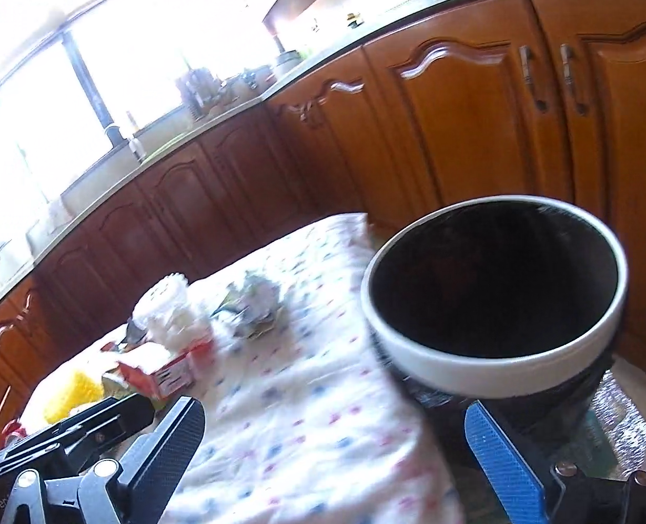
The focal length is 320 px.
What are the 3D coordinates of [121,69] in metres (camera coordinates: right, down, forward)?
(-1.325, -1.342, 1.568)

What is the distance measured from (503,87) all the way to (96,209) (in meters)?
1.580

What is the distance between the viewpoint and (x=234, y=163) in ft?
4.817

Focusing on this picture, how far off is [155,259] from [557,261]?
5.130ft

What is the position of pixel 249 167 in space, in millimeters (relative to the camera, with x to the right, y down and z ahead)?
(-352, -461, 1502)

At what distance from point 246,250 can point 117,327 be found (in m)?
0.794

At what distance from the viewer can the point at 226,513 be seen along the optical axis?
0.155m

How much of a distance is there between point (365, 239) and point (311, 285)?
11.3 centimetres

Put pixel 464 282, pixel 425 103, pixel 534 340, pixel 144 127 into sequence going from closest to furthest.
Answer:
1. pixel 534 340
2. pixel 464 282
3. pixel 425 103
4. pixel 144 127

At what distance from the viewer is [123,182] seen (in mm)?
1274

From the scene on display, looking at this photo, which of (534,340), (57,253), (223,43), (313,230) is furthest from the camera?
(223,43)

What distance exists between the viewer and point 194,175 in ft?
4.618

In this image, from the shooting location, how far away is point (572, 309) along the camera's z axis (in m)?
0.233

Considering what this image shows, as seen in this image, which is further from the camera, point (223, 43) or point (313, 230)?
point (223, 43)

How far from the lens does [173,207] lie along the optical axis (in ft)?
4.618

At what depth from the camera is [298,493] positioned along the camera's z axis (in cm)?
14.9

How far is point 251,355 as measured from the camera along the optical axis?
0.934 ft

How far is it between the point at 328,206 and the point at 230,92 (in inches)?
36.26

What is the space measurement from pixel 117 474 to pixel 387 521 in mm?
129

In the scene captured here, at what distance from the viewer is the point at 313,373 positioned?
231 millimetres

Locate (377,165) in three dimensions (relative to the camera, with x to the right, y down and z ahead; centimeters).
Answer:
(16.4, -30.1, 96.3)

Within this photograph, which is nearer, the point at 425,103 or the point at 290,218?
the point at 425,103

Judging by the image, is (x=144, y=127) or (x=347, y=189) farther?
(x=144, y=127)
